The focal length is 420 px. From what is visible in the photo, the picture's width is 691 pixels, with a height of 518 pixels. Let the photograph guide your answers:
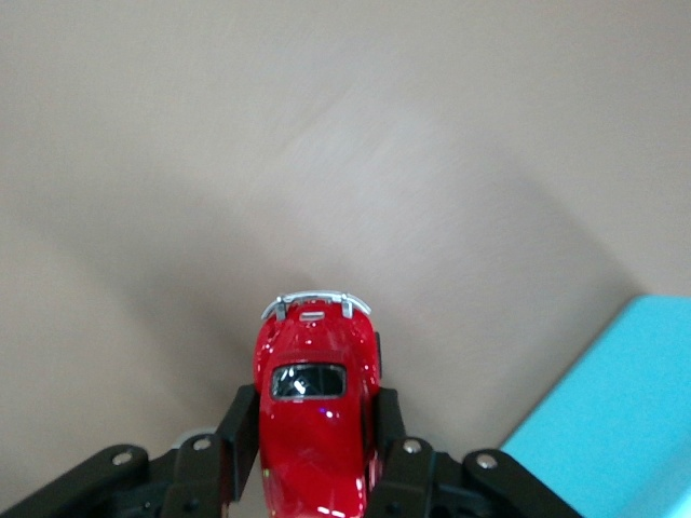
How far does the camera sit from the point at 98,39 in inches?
8.02

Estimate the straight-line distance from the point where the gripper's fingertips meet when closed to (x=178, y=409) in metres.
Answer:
0.100

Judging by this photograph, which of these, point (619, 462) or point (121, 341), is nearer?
point (619, 462)

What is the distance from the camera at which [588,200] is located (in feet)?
0.745

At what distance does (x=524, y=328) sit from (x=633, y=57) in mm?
157

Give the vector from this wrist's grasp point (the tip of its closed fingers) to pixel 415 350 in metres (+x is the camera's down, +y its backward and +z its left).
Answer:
(-0.011, -0.064, -0.047)

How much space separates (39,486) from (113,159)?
0.583 ft

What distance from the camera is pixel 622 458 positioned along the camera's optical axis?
6.65 inches

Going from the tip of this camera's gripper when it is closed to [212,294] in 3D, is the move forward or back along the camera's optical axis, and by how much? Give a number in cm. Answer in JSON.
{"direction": "forward", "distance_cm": 5.4}

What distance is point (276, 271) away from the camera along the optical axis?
21.9 centimetres

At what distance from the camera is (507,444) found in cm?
23.2

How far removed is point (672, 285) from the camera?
0.769 ft

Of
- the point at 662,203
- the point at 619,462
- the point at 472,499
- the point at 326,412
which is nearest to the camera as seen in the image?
the point at 472,499

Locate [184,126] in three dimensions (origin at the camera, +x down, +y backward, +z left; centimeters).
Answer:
(-6.8, -21.0, 8.3)

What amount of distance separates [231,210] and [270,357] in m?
0.100

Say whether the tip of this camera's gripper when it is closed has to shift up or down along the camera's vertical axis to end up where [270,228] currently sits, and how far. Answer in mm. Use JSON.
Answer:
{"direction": "up", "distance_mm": 77}

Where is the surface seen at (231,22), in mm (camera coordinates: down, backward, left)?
(-119, -207, 58)

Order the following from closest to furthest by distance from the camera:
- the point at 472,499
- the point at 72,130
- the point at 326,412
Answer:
the point at 472,499, the point at 326,412, the point at 72,130

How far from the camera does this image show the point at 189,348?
0.720 feet

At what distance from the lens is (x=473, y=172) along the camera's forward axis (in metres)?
0.222

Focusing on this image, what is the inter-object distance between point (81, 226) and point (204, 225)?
0.203 ft

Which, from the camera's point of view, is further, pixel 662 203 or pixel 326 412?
pixel 662 203

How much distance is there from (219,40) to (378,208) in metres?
0.116

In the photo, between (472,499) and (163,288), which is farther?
(163,288)

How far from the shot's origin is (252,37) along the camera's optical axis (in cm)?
20.8

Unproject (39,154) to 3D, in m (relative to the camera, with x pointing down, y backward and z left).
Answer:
(-0.053, -0.206, 0.154)

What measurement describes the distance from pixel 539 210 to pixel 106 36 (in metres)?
0.239
